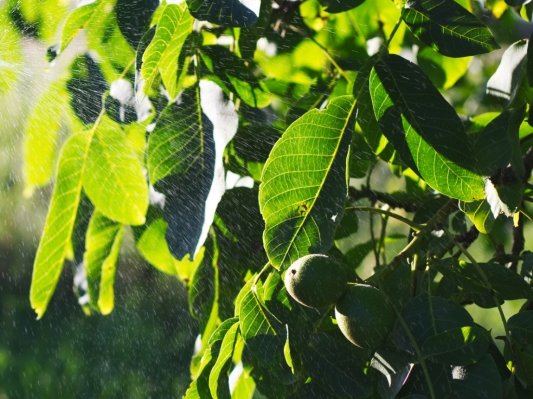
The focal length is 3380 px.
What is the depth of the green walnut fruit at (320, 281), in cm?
246.7
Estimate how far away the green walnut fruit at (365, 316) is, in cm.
247.7
